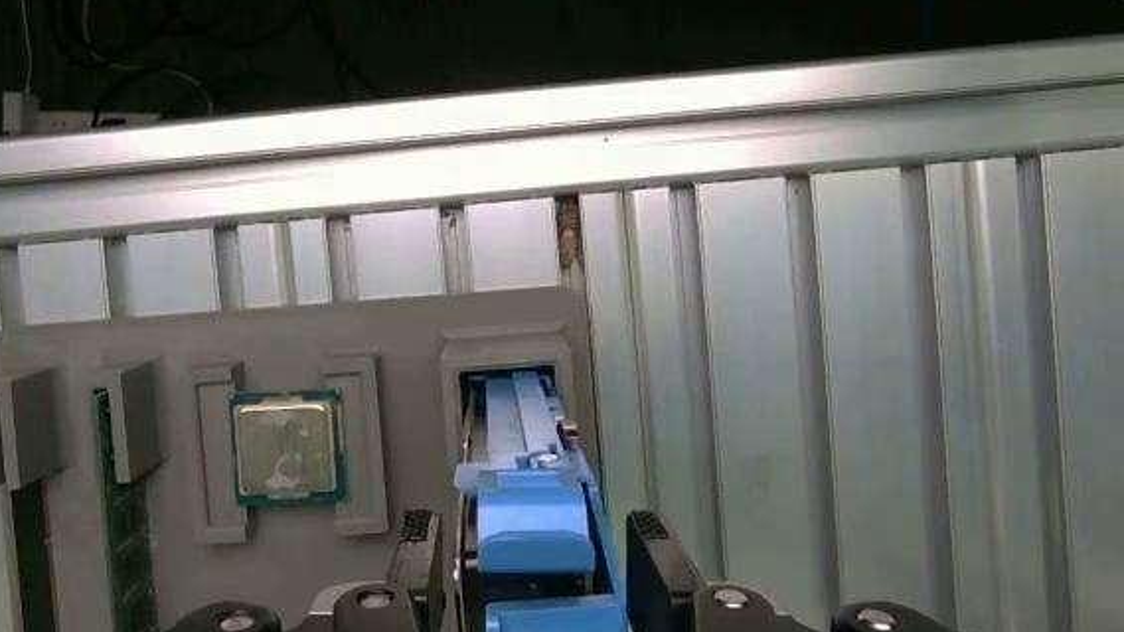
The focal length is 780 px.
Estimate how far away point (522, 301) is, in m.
0.265
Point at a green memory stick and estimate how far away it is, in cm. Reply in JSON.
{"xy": [127, 567], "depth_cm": 25.1}
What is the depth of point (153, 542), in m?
0.267
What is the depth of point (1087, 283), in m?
0.267
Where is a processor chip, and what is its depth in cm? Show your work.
Location: (285, 449)
Endpoints: (234, 451), (342, 445)
Span in the image = sqrt((342 - 234)**2 + (451 - 445)**2) = 108 px
Real span ~ 3.6 cm
Distance from the camera = focal length * real span / span in the image = 780 * 3.6 / 108 = 26.0 cm
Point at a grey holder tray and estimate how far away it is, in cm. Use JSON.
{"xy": [374, 326], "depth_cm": 26.4}
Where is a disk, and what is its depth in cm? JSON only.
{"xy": [548, 625], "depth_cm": 11.3}
